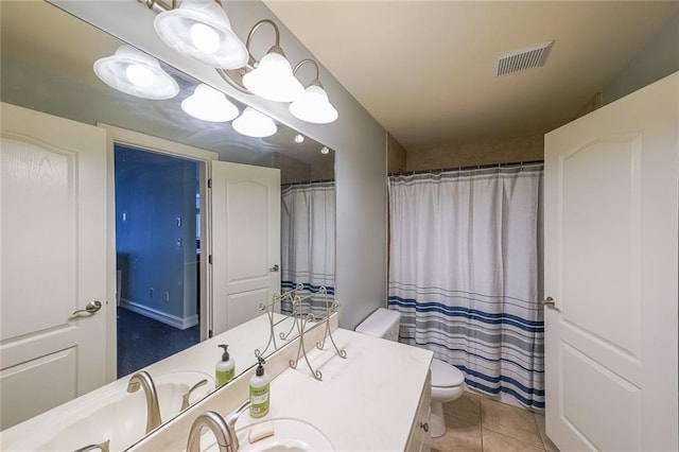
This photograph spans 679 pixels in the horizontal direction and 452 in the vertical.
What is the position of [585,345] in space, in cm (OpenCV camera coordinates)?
(127, 62, 127)

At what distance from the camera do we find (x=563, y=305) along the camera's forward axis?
55.1 inches

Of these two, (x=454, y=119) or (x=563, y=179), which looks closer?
(x=563, y=179)

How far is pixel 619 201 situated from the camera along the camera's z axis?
111 centimetres

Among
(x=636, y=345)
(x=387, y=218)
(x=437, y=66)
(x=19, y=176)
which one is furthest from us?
(x=387, y=218)

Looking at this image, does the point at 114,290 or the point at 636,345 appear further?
the point at 636,345

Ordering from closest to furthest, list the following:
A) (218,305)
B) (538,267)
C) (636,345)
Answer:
(218,305), (636,345), (538,267)

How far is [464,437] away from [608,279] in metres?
1.29

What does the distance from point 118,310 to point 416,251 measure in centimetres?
203

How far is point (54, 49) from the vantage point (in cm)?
50

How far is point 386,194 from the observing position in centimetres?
234

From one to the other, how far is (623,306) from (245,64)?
1797 mm

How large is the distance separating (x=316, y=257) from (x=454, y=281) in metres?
1.33

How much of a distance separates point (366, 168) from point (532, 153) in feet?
5.91

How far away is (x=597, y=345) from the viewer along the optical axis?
1.21 meters

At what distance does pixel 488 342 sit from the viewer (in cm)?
192

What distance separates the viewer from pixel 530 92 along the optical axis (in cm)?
165

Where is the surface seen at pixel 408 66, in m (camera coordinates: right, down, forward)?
(0.39, -0.90, 1.39)

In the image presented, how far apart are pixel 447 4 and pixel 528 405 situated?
8.27ft

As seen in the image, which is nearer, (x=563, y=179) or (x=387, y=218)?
(x=563, y=179)

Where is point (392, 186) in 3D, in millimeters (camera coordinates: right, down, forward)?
(499, -378, 2344)

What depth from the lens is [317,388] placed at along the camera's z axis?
2.98 ft

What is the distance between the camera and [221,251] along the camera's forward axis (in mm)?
923
